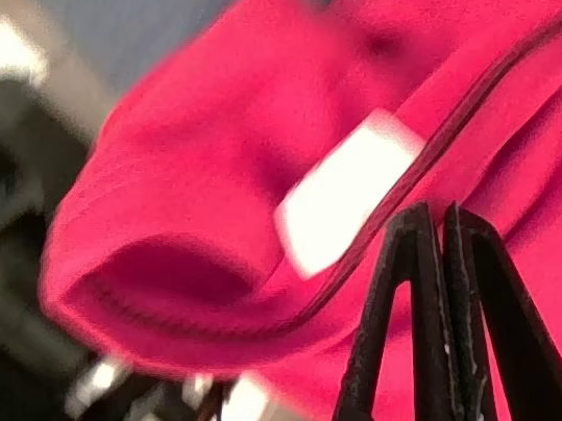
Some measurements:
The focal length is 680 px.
**Question:** Edge to edge, how wide is the small white label (mm)? No need to be exact.
**Answer:** 15 mm.

**Question:** What is the real-world size of the small white label at its longest (mm)? No need to be exact.
**Answer:** 36 mm.

**Question:** Say the depth of the small white label. (Unit: mm) No need to be exact.
**Answer:** 136 mm.

